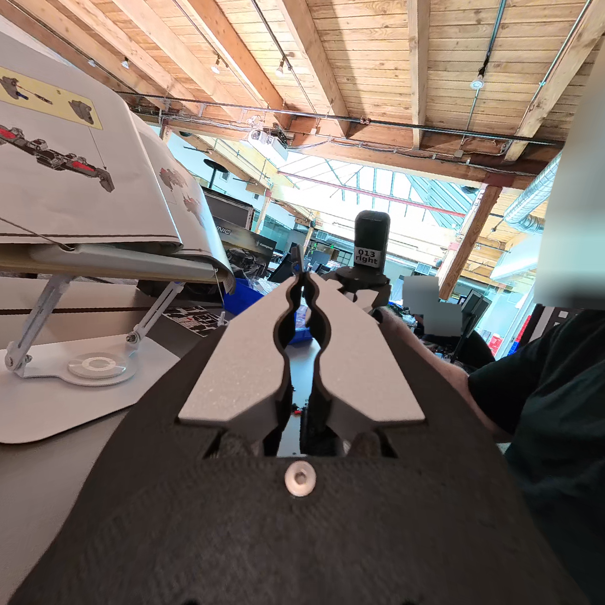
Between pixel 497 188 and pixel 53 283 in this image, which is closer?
pixel 53 283

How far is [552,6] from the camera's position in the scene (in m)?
1.963

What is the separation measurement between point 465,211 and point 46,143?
18.910ft

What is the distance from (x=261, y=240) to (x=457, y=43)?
3261mm

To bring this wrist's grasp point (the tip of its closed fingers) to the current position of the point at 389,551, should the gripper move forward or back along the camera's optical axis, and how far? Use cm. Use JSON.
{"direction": "back", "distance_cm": 11.1}

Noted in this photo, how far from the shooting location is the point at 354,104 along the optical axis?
3887mm

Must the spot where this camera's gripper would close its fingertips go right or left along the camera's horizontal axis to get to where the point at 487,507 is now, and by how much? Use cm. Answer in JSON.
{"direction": "right", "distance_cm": 3.5}

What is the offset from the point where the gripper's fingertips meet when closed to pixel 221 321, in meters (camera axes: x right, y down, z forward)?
(-0.219, 0.068, 0.537)

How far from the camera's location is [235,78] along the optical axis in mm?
4280

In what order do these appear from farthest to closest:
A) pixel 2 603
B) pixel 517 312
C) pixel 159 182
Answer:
pixel 517 312 > pixel 159 182 > pixel 2 603

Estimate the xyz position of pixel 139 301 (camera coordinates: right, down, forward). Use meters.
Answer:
(-0.396, -0.002, 0.617)

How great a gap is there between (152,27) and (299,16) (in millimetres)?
2463

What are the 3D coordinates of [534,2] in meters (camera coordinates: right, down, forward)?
(1.815, -2.340, 1.983)

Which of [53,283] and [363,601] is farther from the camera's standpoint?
[53,283]

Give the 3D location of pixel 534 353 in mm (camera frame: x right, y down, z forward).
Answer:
(338, 74, 369)

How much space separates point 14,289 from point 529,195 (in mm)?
4321

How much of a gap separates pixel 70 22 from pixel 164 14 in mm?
2443

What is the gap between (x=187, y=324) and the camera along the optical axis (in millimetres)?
590

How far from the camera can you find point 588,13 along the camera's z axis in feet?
5.815

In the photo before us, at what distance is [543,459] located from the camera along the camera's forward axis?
0.248m

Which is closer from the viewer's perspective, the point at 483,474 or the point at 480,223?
the point at 483,474

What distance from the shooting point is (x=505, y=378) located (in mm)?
390

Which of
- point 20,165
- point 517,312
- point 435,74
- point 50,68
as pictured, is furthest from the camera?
point 517,312

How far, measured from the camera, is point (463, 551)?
0.133 feet

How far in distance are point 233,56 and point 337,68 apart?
143.0 centimetres

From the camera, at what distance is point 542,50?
89.44 inches

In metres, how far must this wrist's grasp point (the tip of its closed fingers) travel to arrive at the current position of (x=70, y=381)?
0.324
